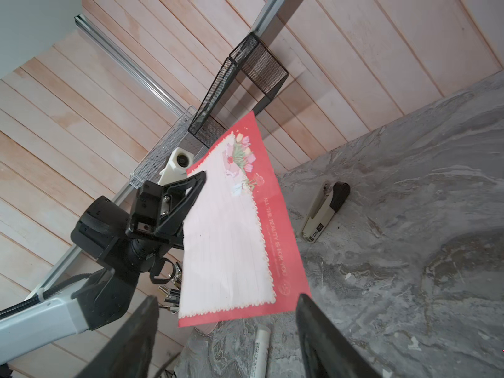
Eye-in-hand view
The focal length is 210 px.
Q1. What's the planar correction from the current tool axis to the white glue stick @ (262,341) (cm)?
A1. The in-plane displacement from the gripper axis to the white glue stick @ (262,341) amounts to 7.1 centimetres to the right and 33.2 centimetres down.

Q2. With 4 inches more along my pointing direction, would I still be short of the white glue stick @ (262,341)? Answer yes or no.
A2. yes

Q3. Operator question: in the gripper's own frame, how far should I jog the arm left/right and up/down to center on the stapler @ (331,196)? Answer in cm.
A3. To line the gripper up with the stapler @ (331,196) in its own frame, it should move 24.1 centimetres to the right and 14.4 centimetres down.

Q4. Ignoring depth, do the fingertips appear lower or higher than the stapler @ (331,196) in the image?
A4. The fingertips are lower in the image.

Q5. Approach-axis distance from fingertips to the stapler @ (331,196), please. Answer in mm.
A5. The stapler @ (331,196) is 346 millimetres ahead.

